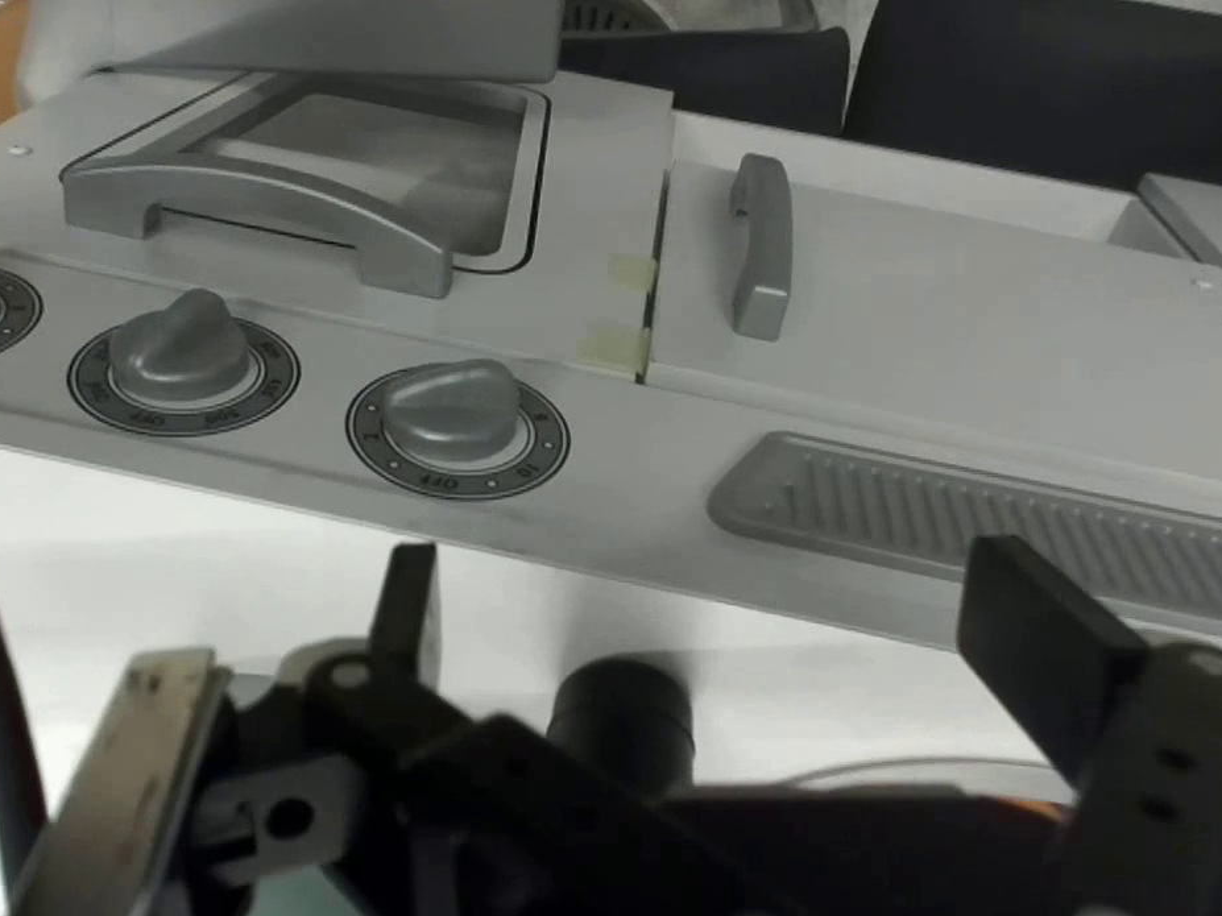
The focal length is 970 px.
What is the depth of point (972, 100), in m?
0.52
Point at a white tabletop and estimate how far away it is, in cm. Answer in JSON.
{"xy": [824, 686], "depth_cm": 22.3}
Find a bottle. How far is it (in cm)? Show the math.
Location: (622, 726)
Edge pixels: (561, 682), (692, 757)
Size in the image = √((692 − 561)² + (757 − 682)²) = 151 px
Actual size ≈ 3.4 cm
Distance from the camera = focal length × actual size ÷ size in the image = 970 × 3.4 ÷ 151 = 21.8 cm
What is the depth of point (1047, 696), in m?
0.14
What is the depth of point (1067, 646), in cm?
13.1
